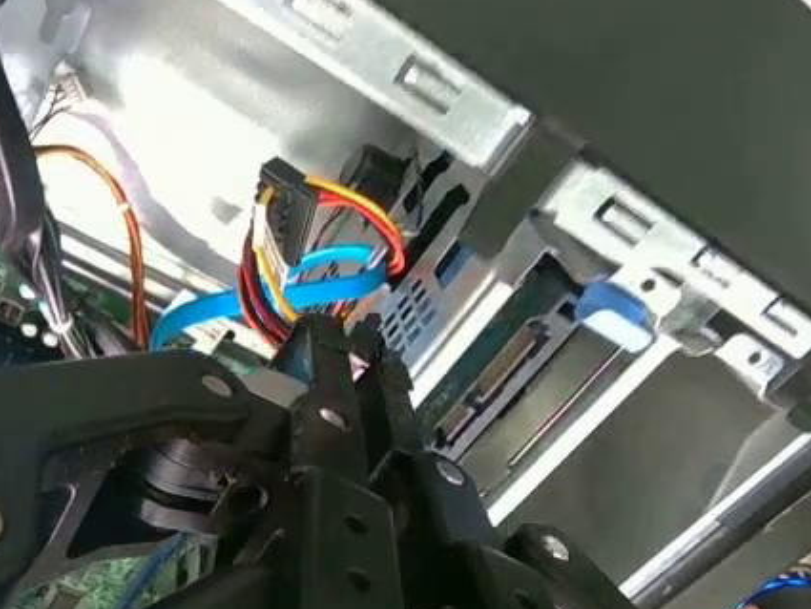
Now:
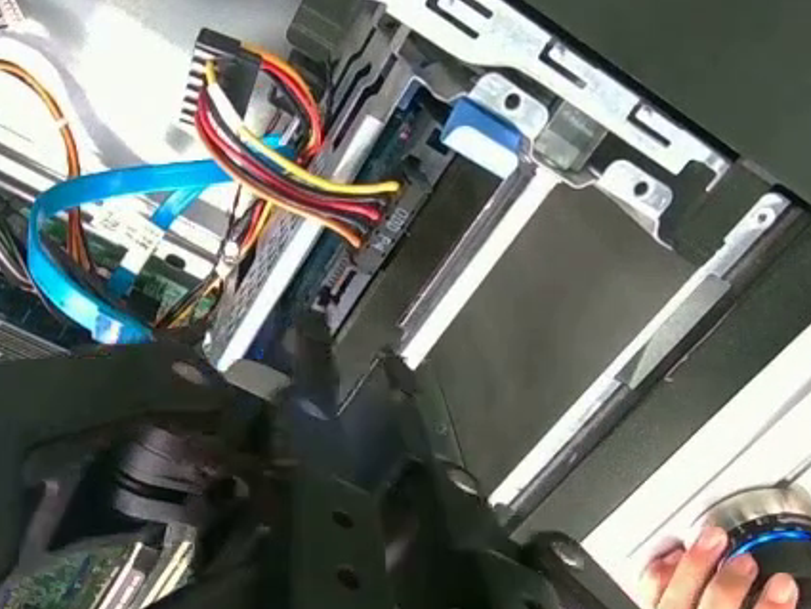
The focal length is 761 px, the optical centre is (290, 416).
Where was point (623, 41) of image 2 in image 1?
[774, 255]
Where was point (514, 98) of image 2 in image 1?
[650, 282]
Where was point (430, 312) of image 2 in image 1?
[541, 453]
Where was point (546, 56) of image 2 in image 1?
[697, 261]
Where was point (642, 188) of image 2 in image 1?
[755, 357]
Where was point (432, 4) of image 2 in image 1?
[598, 217]
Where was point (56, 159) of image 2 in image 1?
[112, 236]
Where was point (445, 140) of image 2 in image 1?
[583, 319]
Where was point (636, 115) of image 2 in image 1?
[770, 310]
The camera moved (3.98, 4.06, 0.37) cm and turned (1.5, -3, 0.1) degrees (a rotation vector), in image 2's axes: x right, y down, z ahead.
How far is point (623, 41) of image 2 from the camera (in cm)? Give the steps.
Same point in image 1: (774, 255)
Lens distortion: small
With the camera's turn undone = (774, 255) rotated by (-1.5, 3, -0.1) degrees = (829, 269)
Parallax in y = 269 - 41 = 228 px
Pixels from centre = 269 - 416 = -147 px
Depth = (focal length · move down - pixels from centre · move ahead) / parallax = (761 · 4.06 - (-147) · 0.37) / 228 = (3089.66 - (-54.39)) / 228 = 3144.05 / 228 = 13.8 cm
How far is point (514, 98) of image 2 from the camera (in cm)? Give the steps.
Same point in image 1: (650, 282)
Lens distortion: small
With the camera's turn undone = (650, 282) rotated by (-1.5, 3, -0.1) degrees = (698, 298)
Parallax in y = 298 - 98 = 200 px
Pixels from centre = 298 - 416 = -118 px
Depth = (focal length · move down - pixels from centre · move ahead) / parallax = (761 · 4.06 - (-118) · 0.37) / 200 = (3089.66 - (-43.66)) / 200 = 3133.32 / 200 = 15.7 cm
